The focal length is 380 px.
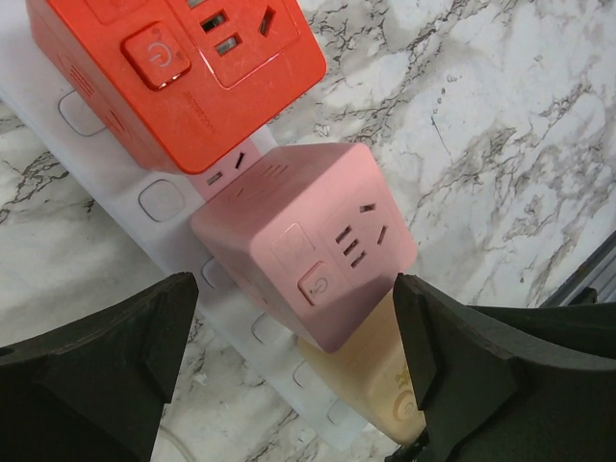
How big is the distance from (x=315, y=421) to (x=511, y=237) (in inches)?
10.24

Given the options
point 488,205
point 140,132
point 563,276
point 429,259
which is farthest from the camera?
point 563,276

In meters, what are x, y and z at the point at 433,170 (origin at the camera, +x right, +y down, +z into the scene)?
(0.094, -0.050, 0.288)

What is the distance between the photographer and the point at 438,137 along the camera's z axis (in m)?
0.28

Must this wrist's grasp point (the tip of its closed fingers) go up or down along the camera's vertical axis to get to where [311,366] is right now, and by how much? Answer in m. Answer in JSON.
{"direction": "down", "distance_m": 0.054}

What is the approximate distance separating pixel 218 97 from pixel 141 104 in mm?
20

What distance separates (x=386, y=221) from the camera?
5.76 inches

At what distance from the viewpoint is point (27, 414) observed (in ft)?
0.20

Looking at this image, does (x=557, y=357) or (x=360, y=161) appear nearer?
(x=557, y=357)

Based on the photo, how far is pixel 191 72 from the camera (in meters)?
0.10

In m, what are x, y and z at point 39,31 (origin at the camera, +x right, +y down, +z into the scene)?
(-0.078, -0.059, 0.107)

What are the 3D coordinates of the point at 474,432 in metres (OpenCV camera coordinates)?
(0.036, 0.043, 0.082)

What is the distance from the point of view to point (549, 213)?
395 millimetres

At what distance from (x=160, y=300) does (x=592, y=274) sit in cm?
55.0

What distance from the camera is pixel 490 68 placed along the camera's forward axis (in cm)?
30.3

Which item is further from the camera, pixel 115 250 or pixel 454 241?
pixel 454 241

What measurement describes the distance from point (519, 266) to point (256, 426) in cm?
29.9

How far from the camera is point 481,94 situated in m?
0.30

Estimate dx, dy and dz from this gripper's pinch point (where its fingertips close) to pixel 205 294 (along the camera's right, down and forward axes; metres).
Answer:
(-0.043, 0.009, 0.028)

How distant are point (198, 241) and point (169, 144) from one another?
7.8 cm

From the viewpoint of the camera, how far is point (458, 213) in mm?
313

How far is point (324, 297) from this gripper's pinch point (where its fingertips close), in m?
0.02

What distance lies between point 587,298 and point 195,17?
556 millimetres

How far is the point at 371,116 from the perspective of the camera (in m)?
0.25

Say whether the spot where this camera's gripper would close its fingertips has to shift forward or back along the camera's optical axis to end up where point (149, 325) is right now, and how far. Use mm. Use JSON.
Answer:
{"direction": "back", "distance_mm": 40}

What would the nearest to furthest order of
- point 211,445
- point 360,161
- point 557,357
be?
point 557,357 < point 360,161 < point 211,445

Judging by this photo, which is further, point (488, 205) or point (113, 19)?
point (488, 205)
